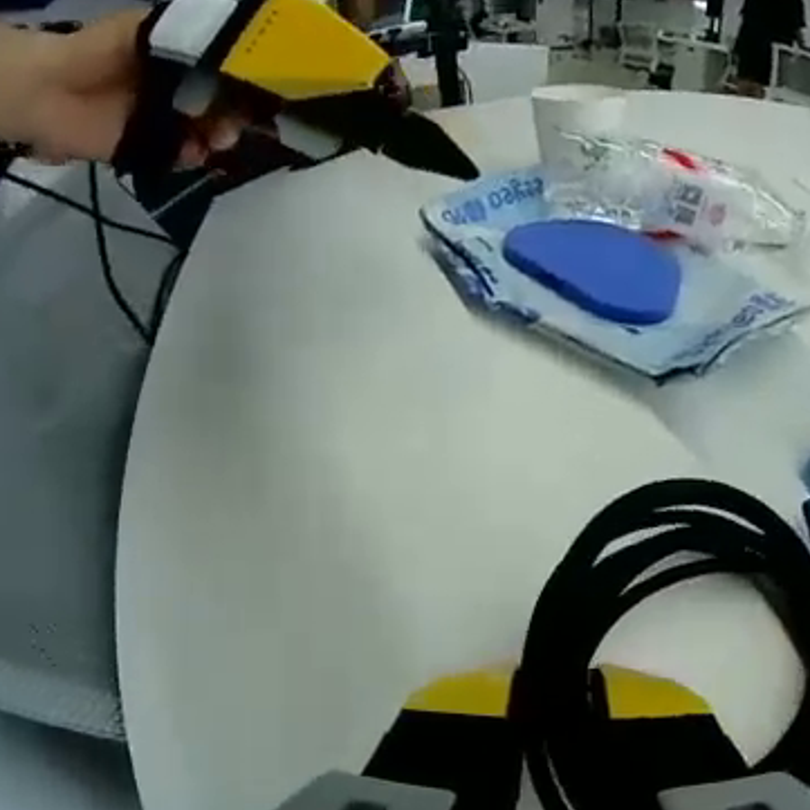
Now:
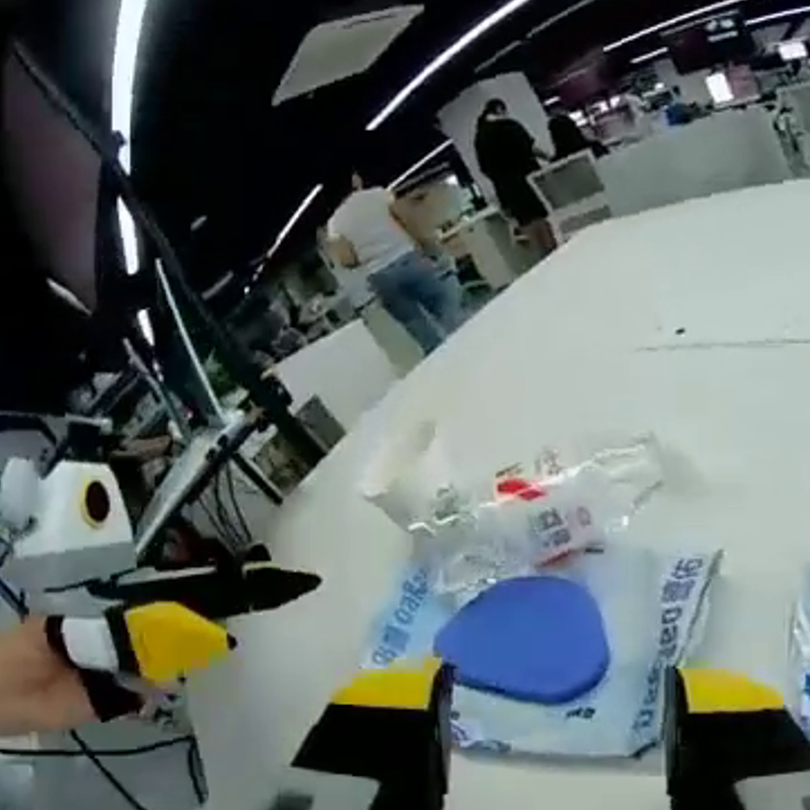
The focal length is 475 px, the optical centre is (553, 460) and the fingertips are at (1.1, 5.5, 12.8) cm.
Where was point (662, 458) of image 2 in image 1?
[798, 237]
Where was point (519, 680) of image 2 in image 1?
[578, 281]
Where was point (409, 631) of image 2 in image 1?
[490, 213]
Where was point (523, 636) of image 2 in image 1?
[600, 259]
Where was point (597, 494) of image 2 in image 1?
[743, 207]
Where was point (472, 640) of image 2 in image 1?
[546, 241]
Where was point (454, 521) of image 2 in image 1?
[603, 154]
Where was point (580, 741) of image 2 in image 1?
[613, 346]
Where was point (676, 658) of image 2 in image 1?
[743, 331]
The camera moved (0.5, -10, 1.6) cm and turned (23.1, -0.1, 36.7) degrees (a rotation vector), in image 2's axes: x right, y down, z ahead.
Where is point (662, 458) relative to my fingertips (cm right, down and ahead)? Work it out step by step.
In image 1: (798, 237)
Lens distortion: too large to triangulate
Estimated depth ≈ 31.2 cm
Right of the camera = (x − centre x) × depth ÷ focal length = (662 − 553) × 31.2 ÷ 475 = 7.2 cm
Down from the camera = (y − centre y) × depth ÷ focal length = (458 − 460) × 31.2 ÷ 475 = -0.1 cm
Offset = (right, down, depth) − fingertips = (7.2, -0.1, 31.2) − (1.1, 5.5, 12.8) = (6.1, -5.6, 18.4) cm
Between the fingers? no
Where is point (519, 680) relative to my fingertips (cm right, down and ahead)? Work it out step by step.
In image 1: (578, 281)
Lens distortion: too large to triangulate
Estimated depth ≈ 22.0 cm
Right of the camera ≈ -1.7 cm
Down from the camera ≈ 11.1 cm
Offset = (right, down, depth) − fingertips = (-1.7, 11.1, 22.0) − (1.1, 5.5, 12.8) = (-2.8, 5.6, 9.2) cm
Between the fingers? no
